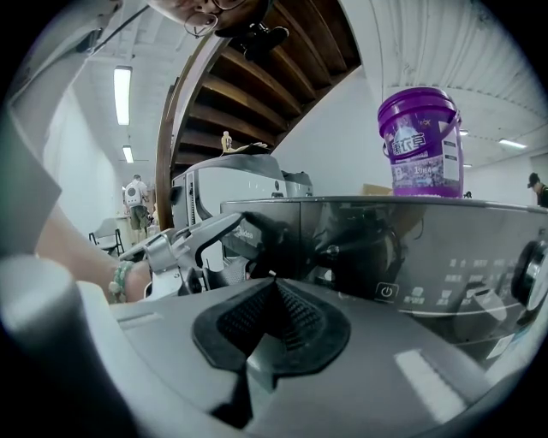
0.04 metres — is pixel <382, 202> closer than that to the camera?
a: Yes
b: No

b

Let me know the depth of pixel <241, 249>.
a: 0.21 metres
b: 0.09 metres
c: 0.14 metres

a

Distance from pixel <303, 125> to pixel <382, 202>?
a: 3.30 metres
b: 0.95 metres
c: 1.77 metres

c

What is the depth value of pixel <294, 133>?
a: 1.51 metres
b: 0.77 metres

a

